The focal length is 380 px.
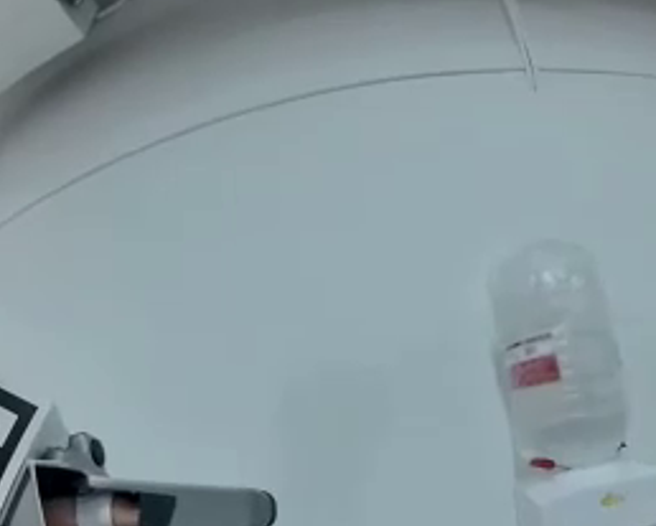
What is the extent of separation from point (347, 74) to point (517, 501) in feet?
4.843

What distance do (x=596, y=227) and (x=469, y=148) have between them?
0.459m

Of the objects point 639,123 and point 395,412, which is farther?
point 639,123

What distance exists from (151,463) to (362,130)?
1.183 meters

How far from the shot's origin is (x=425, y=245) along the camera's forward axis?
1.090 metres

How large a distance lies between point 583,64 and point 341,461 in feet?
5.215

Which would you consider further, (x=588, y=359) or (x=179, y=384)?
(x=179, y=384)

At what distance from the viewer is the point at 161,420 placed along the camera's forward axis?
43.79 inches

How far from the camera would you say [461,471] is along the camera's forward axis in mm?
819

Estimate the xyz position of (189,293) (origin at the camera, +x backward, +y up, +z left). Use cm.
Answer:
(-124.2, -7.7, 41.7)

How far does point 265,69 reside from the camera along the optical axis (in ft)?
5.113

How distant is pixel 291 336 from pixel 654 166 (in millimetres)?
1270

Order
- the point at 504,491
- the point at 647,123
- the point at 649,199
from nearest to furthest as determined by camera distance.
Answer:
the point at 504,491 → the point at 649,199 → the point at 647,123

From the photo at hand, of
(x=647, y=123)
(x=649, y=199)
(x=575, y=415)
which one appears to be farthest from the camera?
(x=647, y=123)

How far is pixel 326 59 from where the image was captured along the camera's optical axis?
1.500 metres

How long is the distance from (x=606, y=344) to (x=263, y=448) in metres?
0.897

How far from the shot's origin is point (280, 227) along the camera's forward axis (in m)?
1.239

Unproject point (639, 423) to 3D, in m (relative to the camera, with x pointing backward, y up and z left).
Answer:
(-0.718, -0.378, -0.800)

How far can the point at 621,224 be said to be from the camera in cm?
96.4

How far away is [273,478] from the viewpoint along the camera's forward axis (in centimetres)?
95.0

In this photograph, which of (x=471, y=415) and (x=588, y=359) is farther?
(x=471, y=415)

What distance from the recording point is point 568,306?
0.667m

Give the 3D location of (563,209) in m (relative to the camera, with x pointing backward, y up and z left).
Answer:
(-1.031, 0.199, -0.662)
